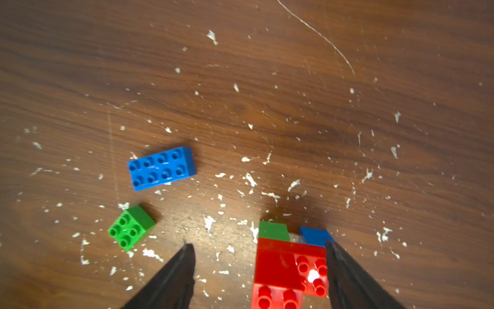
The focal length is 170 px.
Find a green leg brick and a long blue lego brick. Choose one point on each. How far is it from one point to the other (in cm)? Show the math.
Green leg brick: at (134, 222), depth ~ 19.0 cm
Long blue lego brick: at (167, 166), depth ~ 18.7 cm
Difference across the image ~ 6.9 cm
Depth difference = 19.0 - 18.7 = 0.3 cm
Total distance = sqrt(difference across the image**2 + depth difference**2) = sqrt(6.9**2 + 0.3**2) = 6.9 cm
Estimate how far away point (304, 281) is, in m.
0.137
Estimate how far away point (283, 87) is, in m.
0.198
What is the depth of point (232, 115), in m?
0.201
